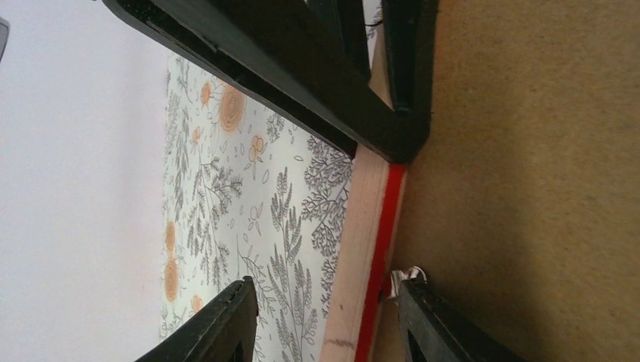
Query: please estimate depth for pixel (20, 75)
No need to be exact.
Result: It's about 0.28 meters away.
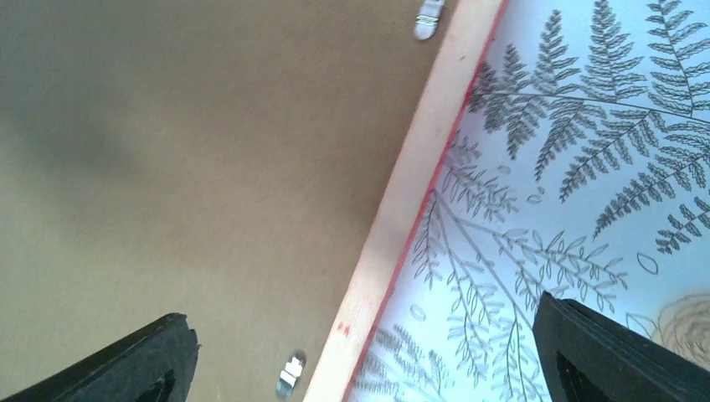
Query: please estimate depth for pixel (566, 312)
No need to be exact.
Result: It's about 0.09 meters away.
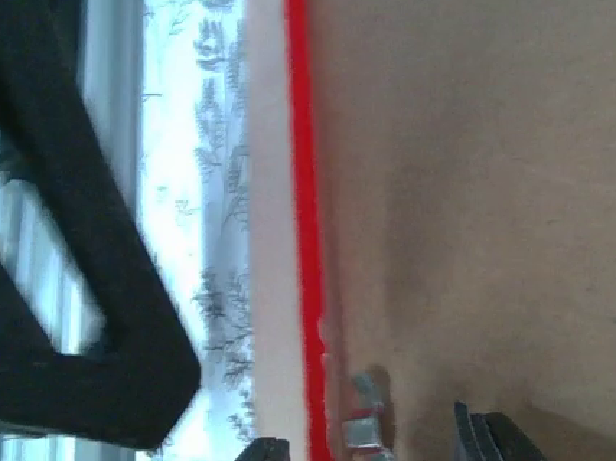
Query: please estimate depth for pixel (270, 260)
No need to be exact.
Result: It's about 0.17 meters away.
